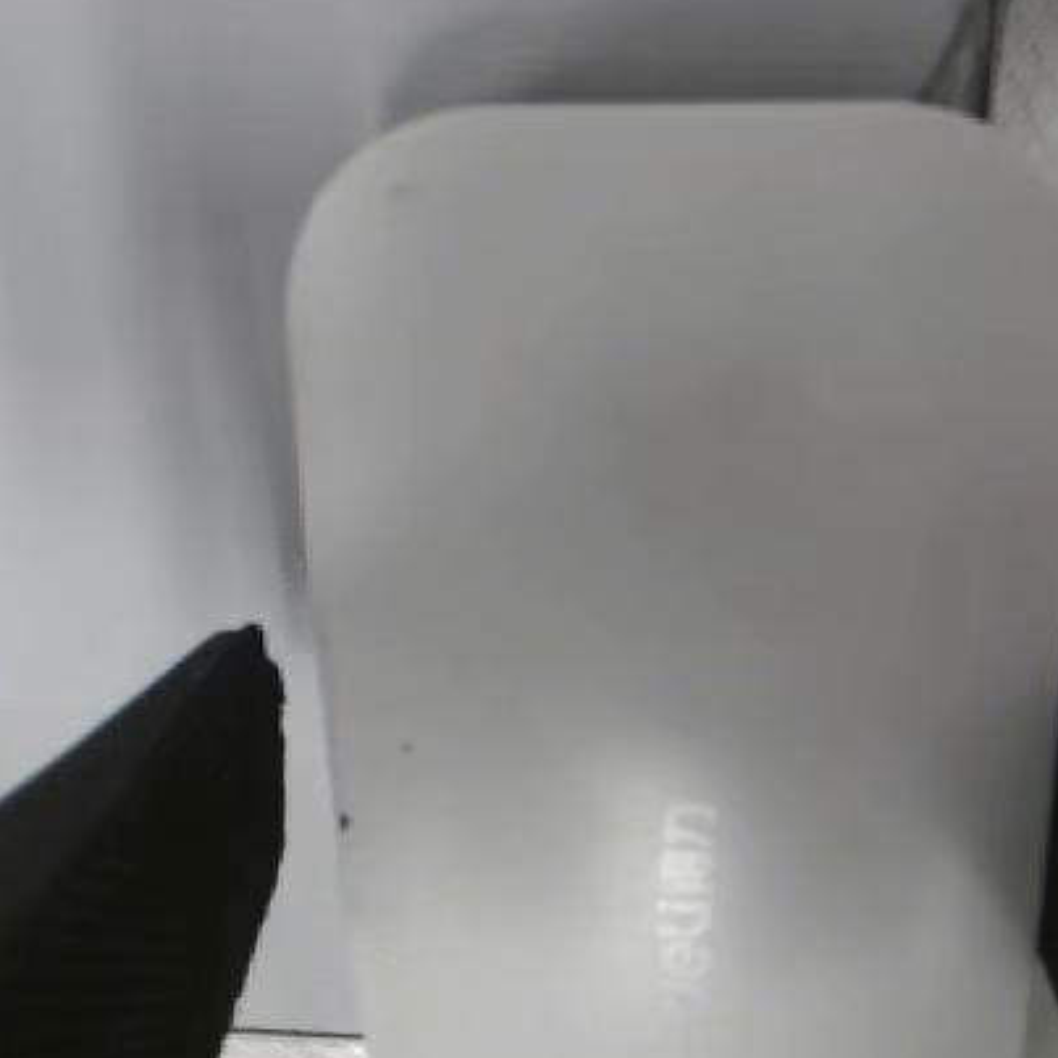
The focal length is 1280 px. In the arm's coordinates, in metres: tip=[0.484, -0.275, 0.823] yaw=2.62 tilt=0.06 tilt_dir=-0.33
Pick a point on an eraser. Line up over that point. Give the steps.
Eraser: at (676, 565)
Spot straight below the gripper: (642, 708)
Error right in the image ≈ 0.003 m
Error up in the image ≈ 0.021 m
Image right, in the arm's axes = (cos(yaw), sin(yaw)) = (cos(2.62), sin(2.62)) = (-0.867, 0.498)
Image up, in the arm's axes = (-sin(yaw), cos(yaw)) = (-0.498, -0.867)
Move = error right · image right + error up · image up = 0.003 · (-0.867, 0.498) + 0.021 · (-0.498, -0.867) = (-0.013, -0.017) m
Goal = tip + move = (0.484, -0.275) + (-0.013, -0.017) = (0.471, -0.292) m
Length of the move = √((-0.013)² + (-0.017)²) = 0.021 m
Lined up to begin with (within 0.02 m)? 0.021 ≥ 0.02, so no
